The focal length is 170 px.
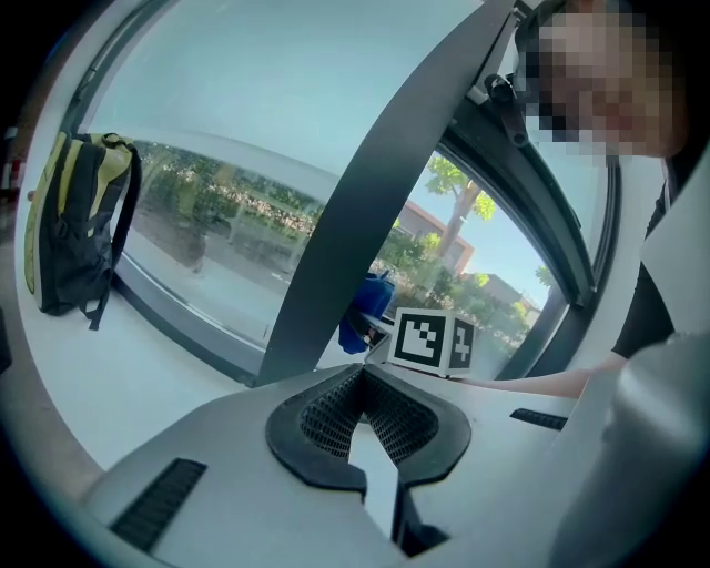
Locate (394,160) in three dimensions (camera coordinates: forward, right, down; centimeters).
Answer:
(16.0, 3.9, -13.4)

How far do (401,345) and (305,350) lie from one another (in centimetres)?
12.9

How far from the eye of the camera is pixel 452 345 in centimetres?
14.2

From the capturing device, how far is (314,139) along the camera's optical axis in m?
0.262

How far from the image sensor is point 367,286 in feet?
0.920

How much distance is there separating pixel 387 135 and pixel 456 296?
1.377 ft

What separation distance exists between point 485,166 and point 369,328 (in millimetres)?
387

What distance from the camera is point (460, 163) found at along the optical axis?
0.918 feet

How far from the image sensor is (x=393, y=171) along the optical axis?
163 mm

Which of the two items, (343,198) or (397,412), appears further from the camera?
(343,198)

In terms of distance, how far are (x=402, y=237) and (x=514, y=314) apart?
535 millimetres

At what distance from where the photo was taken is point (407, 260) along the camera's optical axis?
37.6cm

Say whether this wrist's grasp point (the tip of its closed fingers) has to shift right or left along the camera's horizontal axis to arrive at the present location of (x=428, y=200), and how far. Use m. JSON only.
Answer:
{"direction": "right", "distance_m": 0.143}

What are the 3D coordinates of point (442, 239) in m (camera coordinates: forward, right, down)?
(0.365, 0.195, -0.099)

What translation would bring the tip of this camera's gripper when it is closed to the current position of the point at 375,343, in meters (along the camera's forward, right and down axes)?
(0.110, 0.015, 0.032)

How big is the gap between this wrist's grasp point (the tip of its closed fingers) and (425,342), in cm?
7.5

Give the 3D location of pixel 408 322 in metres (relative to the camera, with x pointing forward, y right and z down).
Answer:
(0.175, 0.054, 0.045)

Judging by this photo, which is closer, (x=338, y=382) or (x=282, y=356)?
(x=338, y=382)

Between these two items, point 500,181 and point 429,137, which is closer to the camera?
point 429,137

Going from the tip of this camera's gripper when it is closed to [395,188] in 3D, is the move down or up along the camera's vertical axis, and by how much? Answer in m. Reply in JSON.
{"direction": "up", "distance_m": 0.156}

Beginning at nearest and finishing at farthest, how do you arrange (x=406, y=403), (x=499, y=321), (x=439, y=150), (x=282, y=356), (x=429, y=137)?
1. (x=406, y=403)
2. (x=429, y=137)
3. (x=282, y=356)
4. (x=439, y=150)
5. (x=499, y=321)

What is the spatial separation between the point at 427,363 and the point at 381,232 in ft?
0.479

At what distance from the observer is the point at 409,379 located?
0.274 ft

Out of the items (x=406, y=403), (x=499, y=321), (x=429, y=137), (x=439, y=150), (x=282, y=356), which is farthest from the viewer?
(x=499, y=321)

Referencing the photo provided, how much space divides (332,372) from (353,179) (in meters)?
0.179

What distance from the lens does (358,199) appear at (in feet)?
0.557

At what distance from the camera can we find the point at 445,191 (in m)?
0.321
